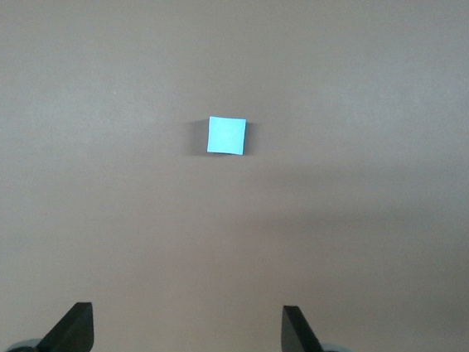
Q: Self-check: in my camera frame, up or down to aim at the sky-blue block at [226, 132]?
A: It has to go up to point at the sky-blue block at [226, 132].
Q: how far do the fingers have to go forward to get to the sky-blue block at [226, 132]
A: That'd be 39.5 cm.
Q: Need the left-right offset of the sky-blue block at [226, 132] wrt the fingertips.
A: Just about 4.1 cm to the right.
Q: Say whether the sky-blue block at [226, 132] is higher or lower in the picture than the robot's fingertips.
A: The sky-blue block at [226, 132] is higher in the picture.
